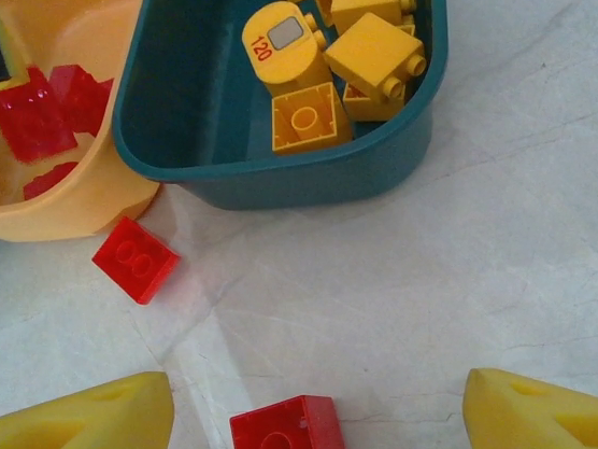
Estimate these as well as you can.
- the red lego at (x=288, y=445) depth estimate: 0.156 meters.
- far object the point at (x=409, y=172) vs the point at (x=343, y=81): The point at (x=343, y=81).
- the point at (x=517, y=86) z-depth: 0.218 meters.
